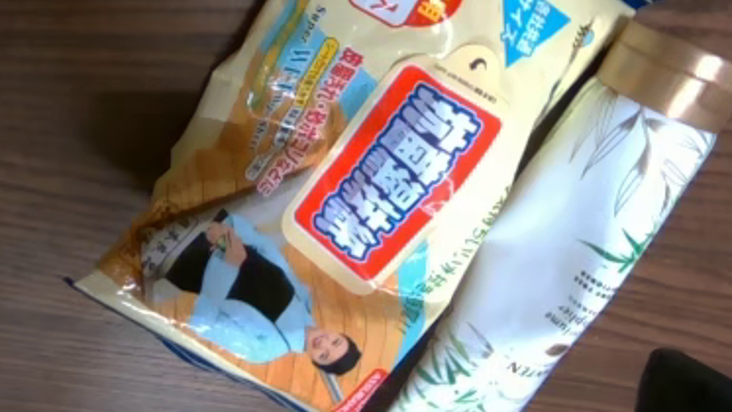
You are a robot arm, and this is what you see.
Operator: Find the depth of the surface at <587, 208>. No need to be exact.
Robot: 255 millimeters
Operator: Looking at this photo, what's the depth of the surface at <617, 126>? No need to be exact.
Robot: 245 millimeters
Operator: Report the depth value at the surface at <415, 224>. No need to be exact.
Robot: 243 millimeters
